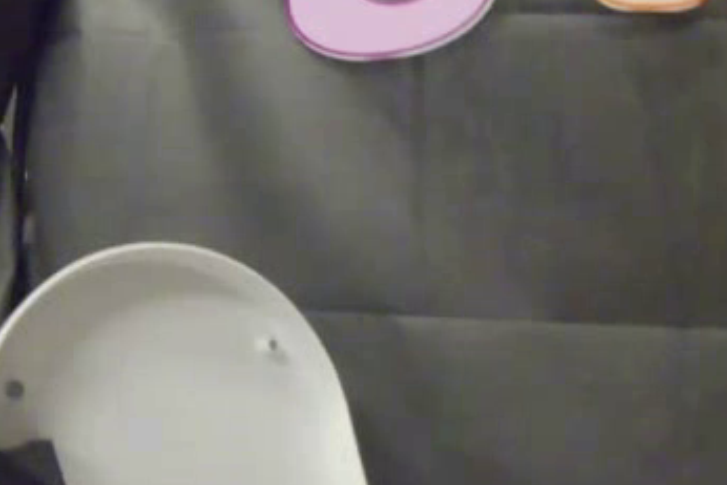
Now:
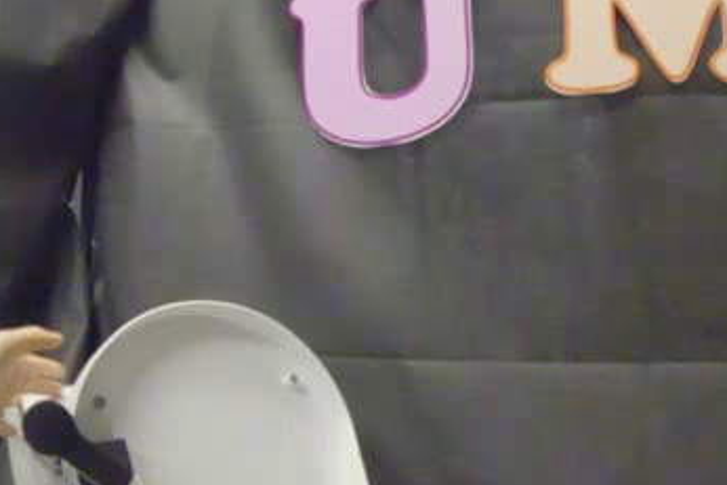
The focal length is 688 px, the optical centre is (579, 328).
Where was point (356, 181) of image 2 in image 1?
[344, 100]
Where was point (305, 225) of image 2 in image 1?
[280, 153]
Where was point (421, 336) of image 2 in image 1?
[417, 288]
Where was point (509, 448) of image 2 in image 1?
[518, 425]
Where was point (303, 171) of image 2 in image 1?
[280, 87]
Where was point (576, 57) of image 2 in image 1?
out of view
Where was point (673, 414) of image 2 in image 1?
[712, 390]
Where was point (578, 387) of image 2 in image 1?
[604, 356]
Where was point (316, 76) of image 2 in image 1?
out of view
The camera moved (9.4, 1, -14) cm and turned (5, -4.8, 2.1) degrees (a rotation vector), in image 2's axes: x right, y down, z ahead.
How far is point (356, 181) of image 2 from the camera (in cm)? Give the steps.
In image 1: (344, 100)
Lens distortion: too large to triangulate
Depth ≈ 88.9 cm
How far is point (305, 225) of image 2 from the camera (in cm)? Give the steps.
In image 1: (280, 153)
Lens distortion: too large to triangulate
Depth ≈ 90.2 cm
